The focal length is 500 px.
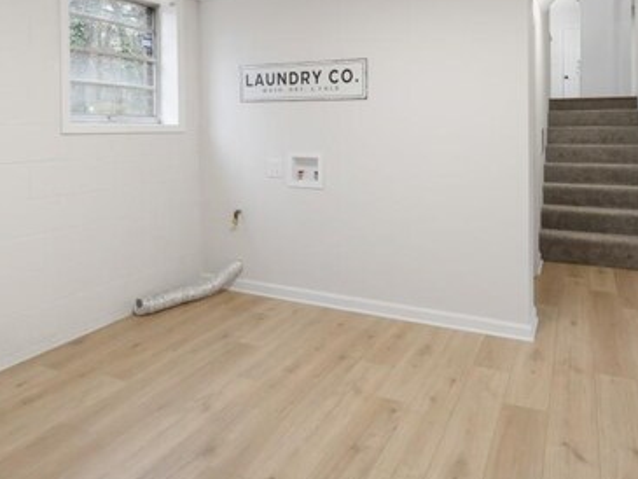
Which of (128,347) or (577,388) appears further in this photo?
(128,347)

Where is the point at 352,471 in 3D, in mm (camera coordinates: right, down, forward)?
(141, 884, 2018)

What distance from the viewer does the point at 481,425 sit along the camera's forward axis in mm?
2241

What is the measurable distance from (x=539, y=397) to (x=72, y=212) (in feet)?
9.62

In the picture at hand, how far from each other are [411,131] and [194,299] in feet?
6.84

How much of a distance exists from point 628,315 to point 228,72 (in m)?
3.53

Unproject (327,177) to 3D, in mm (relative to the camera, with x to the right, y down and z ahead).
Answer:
(79, -472, 3697)

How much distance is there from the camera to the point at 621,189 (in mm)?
4950

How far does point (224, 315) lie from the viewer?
374 cm

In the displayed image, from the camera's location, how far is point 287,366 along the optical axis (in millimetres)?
2926

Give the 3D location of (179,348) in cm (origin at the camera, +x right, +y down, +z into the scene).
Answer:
(-83, 65, 323)

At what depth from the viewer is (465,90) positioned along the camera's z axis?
3048mm

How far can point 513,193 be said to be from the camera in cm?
299

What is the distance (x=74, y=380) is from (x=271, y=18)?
273 centimetres

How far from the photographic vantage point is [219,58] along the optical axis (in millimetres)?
4051

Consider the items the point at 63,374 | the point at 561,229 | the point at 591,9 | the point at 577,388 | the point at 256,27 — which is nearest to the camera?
the point at 577,388

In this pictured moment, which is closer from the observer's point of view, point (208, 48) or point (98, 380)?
point (98, 380)

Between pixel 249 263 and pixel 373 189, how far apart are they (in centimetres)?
127

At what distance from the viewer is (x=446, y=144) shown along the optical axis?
10.4 feet

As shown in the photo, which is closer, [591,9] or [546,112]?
[546,112]

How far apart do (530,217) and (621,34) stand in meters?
6.14

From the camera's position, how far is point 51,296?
3287 millimetres

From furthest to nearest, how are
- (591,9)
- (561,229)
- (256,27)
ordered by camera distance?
1. (591,9)
2. (561,229)
3. (256,27)
